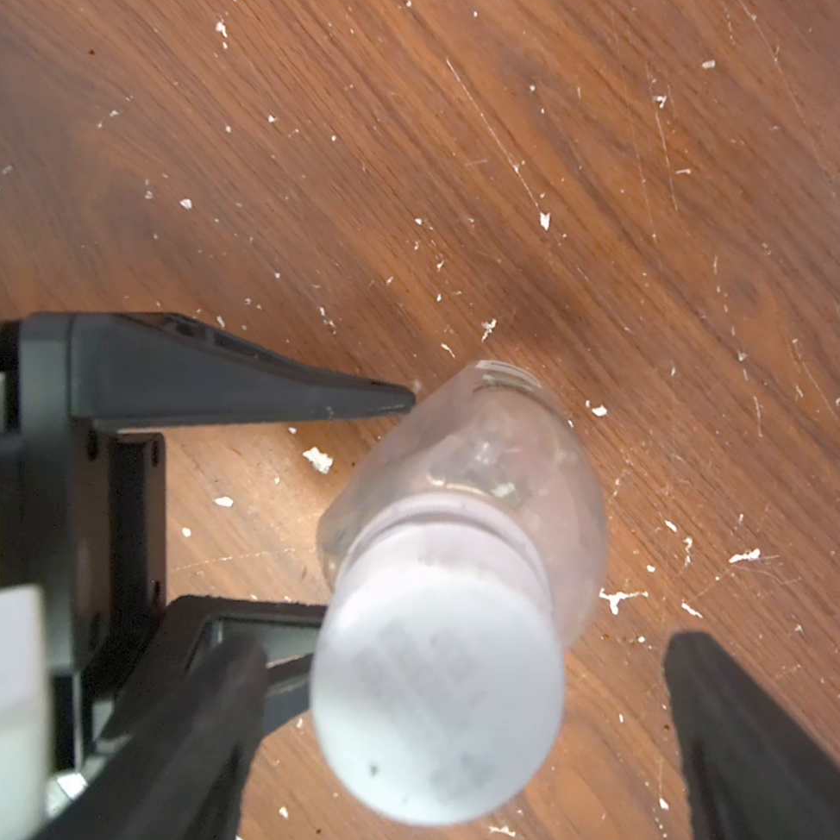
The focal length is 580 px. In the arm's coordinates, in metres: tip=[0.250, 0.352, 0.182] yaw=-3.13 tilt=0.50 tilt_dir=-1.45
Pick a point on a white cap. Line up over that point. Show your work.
White cap: pixel (443, 759)
Where the gripper would land: (444, 665)
Gap right in the image ~ 0.001 m
Gap up in the image ~ -0.008 m
Image right, in the arm's axes = (cos(yaw), sin(yaw)) = (cos(-3.13), sin(-3.13)) = (-1.000, -0.012)
Image up, in the arm's axes = (-sin(yaw), cos(yaw)) = (0.012, -1.000)
Move = gap right * image right + gap up * image up = 0.001 * (-1.000, -0.012) + (-0.008) * (0.012, -1.000) = (-0.001, 0.008) m
New position = tip + move = (0.250, 0.352) + (-0.001, 0.008) = (0.249, 0.360) m
Length of the move = sqrt((-0.001)**2 + 0.008**2) = 0.008 m
Lined up before moving (within 0.02 m)? 0.008 < 0.02, so yes
